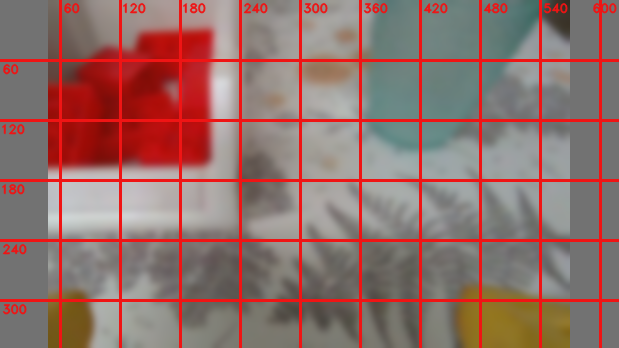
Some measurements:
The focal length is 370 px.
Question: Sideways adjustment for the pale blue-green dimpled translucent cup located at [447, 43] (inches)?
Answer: That's 3in to the right.

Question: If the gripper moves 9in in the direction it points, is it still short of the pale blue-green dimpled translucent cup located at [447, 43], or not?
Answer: No.

